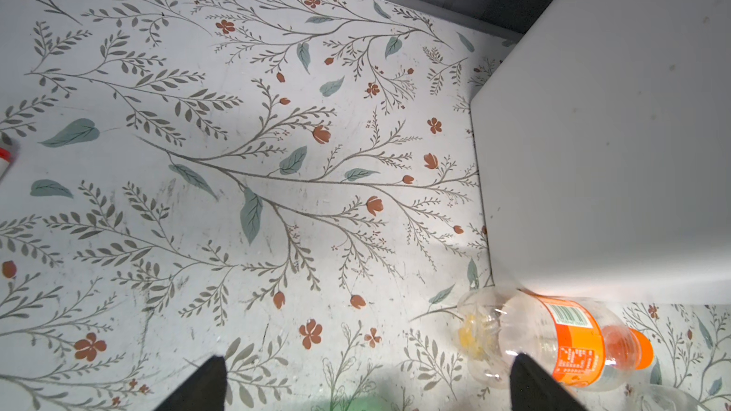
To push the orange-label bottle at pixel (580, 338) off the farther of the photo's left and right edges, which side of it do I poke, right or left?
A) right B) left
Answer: A
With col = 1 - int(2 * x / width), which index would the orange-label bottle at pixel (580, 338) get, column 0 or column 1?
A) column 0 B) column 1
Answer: A
